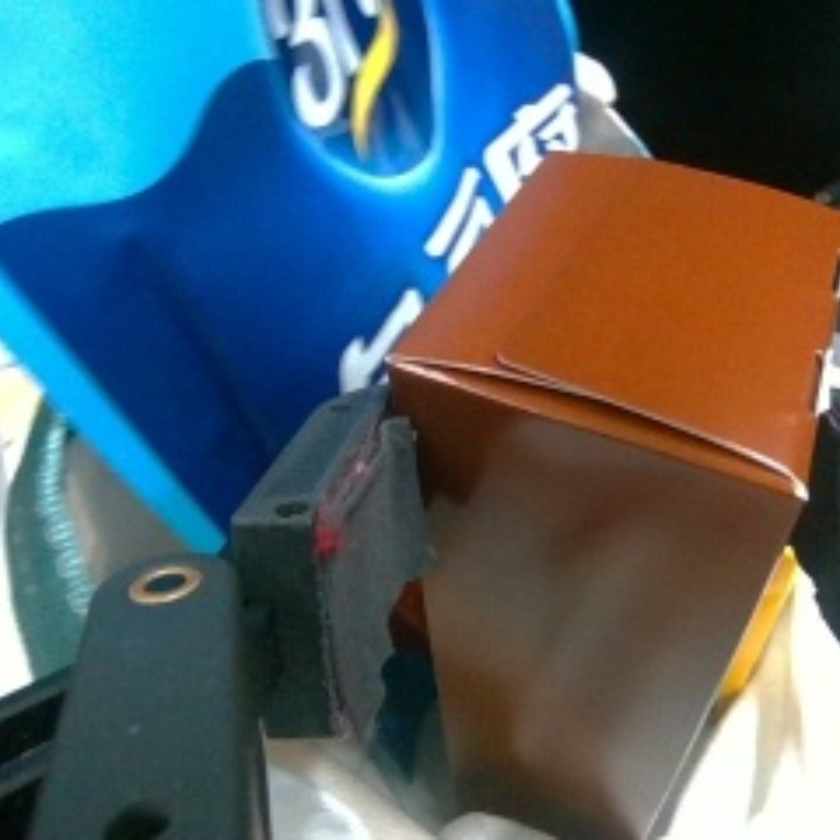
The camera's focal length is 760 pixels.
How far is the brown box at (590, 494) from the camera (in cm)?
9.1
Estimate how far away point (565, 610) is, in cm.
10.6
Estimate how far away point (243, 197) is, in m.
0.11
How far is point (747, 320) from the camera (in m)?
0.10
